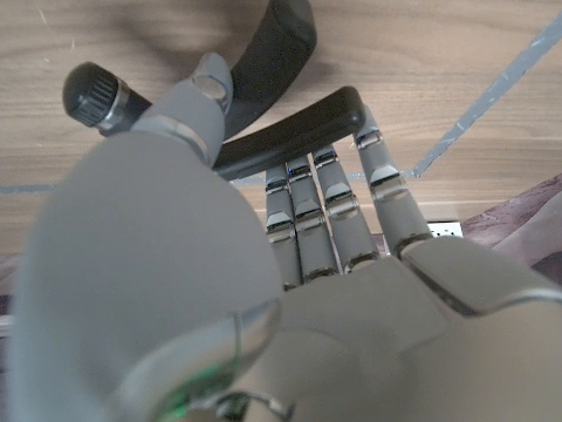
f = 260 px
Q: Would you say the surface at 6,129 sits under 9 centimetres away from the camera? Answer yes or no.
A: no
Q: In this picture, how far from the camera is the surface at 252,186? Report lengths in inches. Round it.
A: The range from the camera to the surface at 252,186 is 13 inches.
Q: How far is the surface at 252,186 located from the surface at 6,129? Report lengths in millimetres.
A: Straight-line distance, the surface at 252,186 to the surface at 6,129: 212 millimetres.
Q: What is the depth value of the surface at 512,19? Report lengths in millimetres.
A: Looking through the camera, the surface at 512,19 is about 146 millimetres away.
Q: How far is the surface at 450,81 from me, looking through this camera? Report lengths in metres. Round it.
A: The camera is separated from the surface at 450,81 by 0.19 metres.
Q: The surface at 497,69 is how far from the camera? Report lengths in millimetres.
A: In camera coordinates, the surface at 497,69 has a depth of 177 millimetres.
